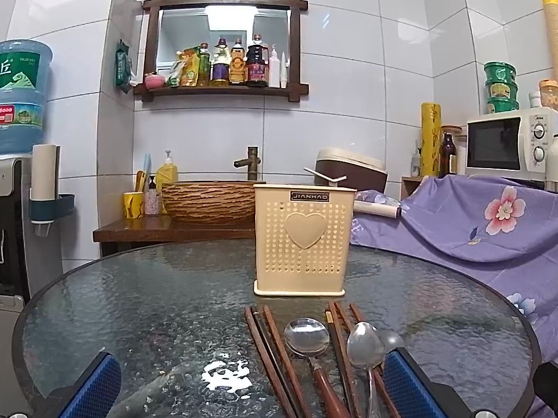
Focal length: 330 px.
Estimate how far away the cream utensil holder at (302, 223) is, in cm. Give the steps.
Physical size: about 13.1 cm
Opposite edges: (256, 239), (349, 241)
Size in the image = sqrt((349 - 256)^2 + (241 - 239)^2) = 93 px
Distance = focal length * physical size / size in the image = 330 * 13.1 / 93 = 46.5 cm
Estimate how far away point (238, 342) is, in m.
0.337
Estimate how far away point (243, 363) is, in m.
0.299
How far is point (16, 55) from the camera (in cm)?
67.2
